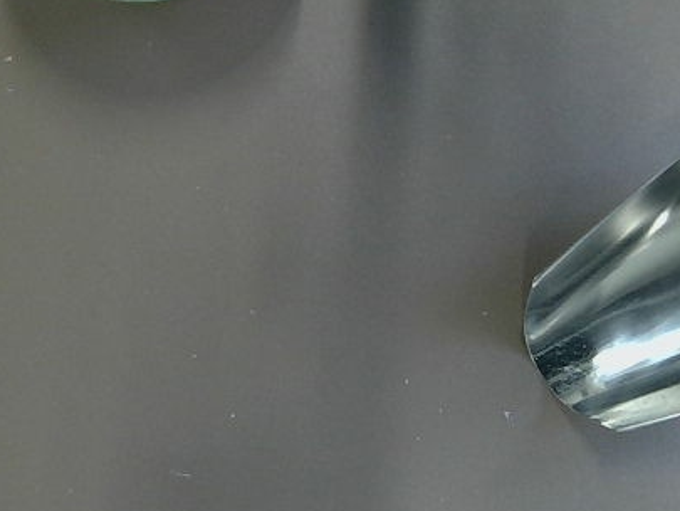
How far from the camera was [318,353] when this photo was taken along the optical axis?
1.081 ft

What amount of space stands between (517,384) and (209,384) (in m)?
0.131

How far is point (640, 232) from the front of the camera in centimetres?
30.0

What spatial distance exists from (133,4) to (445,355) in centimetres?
21.0

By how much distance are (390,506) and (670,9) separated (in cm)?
24.5

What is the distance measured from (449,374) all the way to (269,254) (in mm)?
92

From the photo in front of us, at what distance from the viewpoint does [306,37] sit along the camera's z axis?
1.155 feet

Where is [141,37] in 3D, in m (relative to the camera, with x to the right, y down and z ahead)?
(-0.088, -0.097, 0.360)

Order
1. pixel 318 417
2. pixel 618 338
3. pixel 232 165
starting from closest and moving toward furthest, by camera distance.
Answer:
1. pixel 618 338
2. pixel 318 417
3. pixel 232 165

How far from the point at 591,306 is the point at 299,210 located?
0.424 feet

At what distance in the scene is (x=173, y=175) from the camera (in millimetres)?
348

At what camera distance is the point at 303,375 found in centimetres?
32.9

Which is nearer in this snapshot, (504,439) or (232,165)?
(504,439)

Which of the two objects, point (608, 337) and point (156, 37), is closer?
point (608, 337)

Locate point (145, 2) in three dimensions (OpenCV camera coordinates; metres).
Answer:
(-0.087, -0.113, 0.363)

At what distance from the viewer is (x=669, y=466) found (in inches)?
12.07

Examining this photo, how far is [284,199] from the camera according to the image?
0.341m

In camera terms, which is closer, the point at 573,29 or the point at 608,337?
the point at 608,337

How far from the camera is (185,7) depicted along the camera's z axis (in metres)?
0.360

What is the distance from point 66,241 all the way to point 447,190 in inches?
6.60

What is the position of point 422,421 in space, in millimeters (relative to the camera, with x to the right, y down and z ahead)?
(34, 69, 320)

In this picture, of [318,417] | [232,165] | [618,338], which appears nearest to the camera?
[618,338]

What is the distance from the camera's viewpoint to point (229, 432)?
1.077 feet
